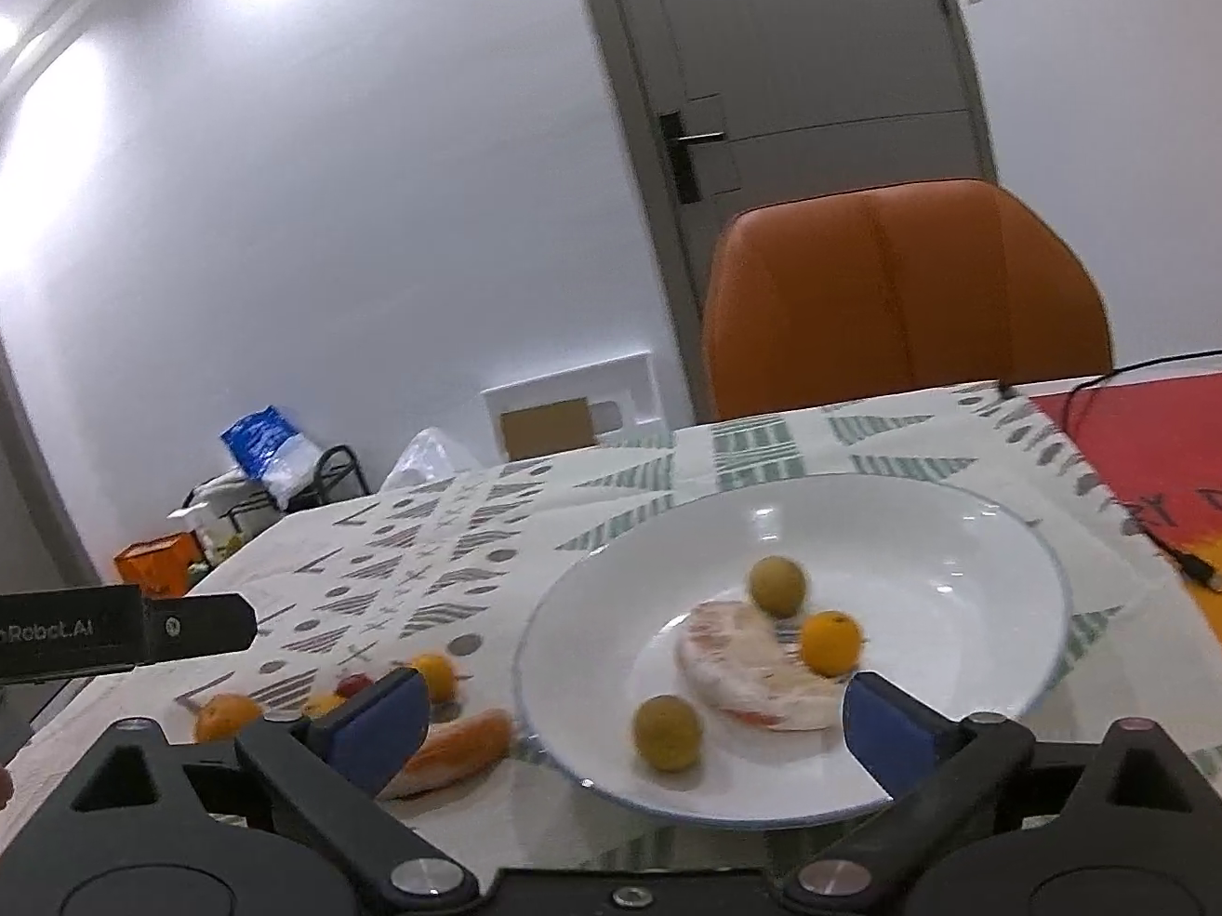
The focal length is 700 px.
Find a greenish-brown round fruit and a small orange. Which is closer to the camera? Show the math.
Greenish-brown round fruit: at (777, 585), depth ≈ 28.6 cm
Small orange: at (832, 641), depth ≈ 24.5 cm
Comparison: 24.5 < 28.6
Closer: small orange
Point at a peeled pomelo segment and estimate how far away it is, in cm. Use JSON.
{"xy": [744, 664], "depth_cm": 24.8}
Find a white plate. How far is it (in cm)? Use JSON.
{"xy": [1023, 641], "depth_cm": 20.6}
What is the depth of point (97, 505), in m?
2.234
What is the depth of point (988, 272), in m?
0.693
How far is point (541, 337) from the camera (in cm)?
175.6
